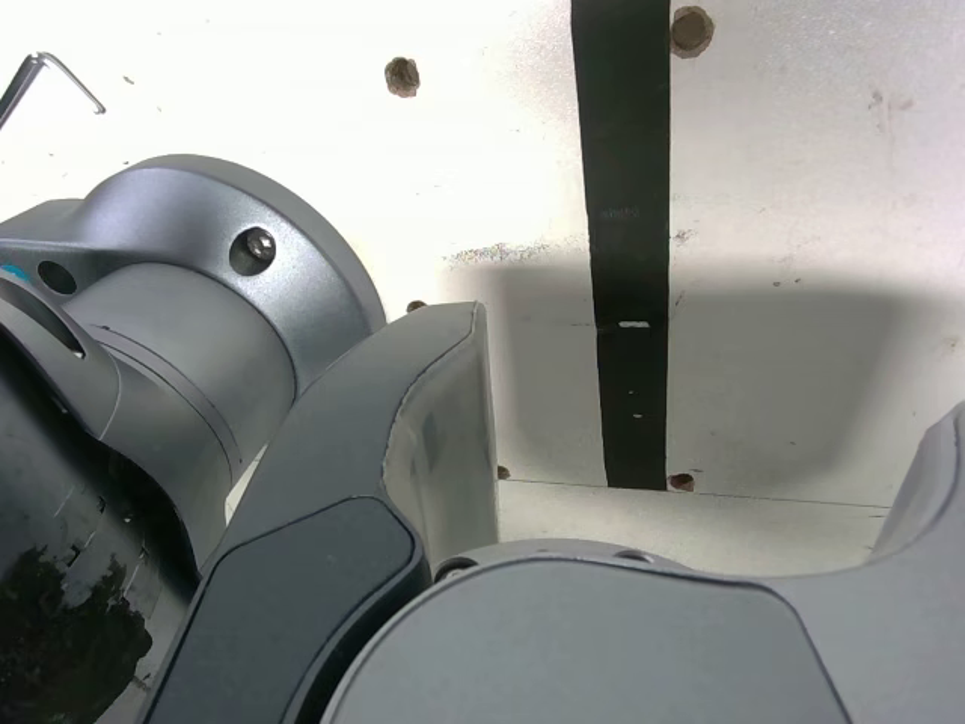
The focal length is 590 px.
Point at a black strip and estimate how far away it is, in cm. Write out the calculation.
Location: (631, 227)
Edge pixels: (590, 245), (669, 244)
Span in pixels = √((669 - 590)² + (245 - 244)²) = 79 px
Real span ≈ 1.9 cm
Depth = focal length × real span / span in pixels = 590 × 1.9 / 79 = 14.2 cm
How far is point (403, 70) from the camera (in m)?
0.137
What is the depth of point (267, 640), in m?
0.062
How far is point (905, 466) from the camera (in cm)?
17.2
